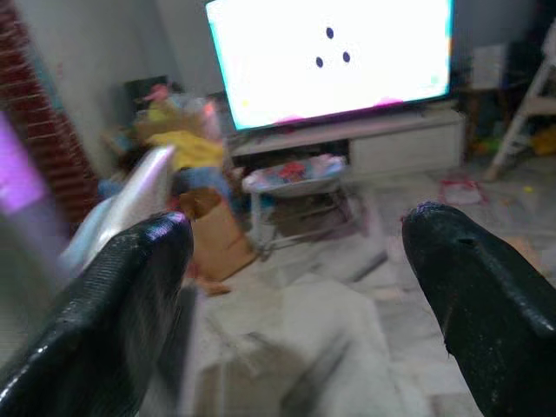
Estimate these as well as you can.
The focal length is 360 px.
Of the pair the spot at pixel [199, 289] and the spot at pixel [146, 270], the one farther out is the spot at pixel [199, 289].
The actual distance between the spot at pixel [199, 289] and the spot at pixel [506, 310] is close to eight hundred nine millimetres.
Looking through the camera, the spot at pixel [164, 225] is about eighty-five millimetres away.
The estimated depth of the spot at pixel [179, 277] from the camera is ninety-three millimetres.
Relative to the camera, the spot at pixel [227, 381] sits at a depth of nine hundred ninety-nine millimetres.
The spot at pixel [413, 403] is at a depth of eight hundred seventy millimetres.
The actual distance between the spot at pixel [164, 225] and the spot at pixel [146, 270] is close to eighteen millimetres.
